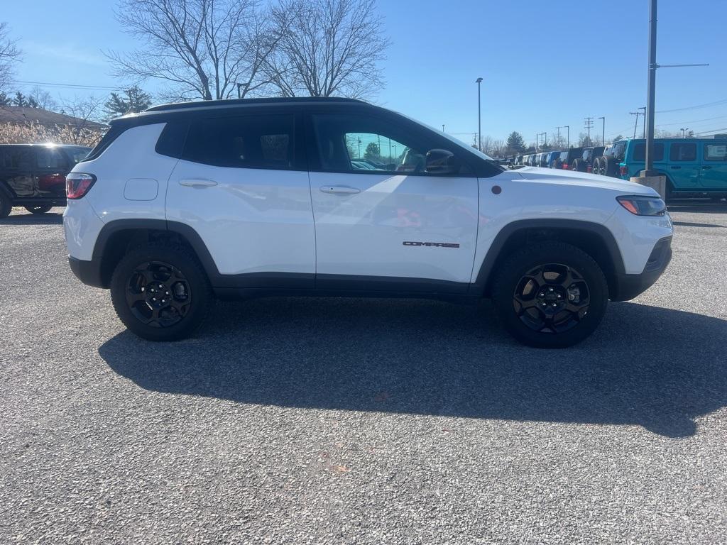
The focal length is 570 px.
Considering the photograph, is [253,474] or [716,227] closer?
[253,474]

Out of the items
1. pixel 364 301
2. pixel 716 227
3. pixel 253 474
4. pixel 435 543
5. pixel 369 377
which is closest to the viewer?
pixel 435 543

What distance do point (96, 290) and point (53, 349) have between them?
2008 millimetres

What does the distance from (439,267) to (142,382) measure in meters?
2.24

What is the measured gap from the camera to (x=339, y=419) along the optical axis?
10.8ft

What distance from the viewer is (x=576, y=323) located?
14.1 feet

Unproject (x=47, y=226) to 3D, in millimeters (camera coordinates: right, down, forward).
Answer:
(-6858, -1011, 12406)

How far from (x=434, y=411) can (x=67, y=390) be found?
236 cm

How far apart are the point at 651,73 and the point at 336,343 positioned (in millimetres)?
12596

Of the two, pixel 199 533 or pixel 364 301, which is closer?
pixel 199 533

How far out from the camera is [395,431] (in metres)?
3.14

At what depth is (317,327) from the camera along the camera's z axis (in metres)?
4.91

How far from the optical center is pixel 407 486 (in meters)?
2.63

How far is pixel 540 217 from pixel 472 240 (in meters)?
0.52

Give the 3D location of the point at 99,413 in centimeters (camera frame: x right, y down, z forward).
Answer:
(-156, 83, 337)

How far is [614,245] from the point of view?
13.7 feet

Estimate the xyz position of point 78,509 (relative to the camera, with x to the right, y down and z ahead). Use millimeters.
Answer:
(-1234, 1028, 2471)

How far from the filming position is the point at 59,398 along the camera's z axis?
3576 millimetres

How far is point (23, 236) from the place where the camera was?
10.6 metres

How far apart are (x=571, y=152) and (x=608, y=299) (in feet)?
88.3

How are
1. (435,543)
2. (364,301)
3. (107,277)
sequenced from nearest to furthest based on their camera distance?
1. (435,543)
2. (107,277)
3. (364,301)

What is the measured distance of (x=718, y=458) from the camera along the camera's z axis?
9.32ft

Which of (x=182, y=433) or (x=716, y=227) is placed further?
(x=716, y=227)
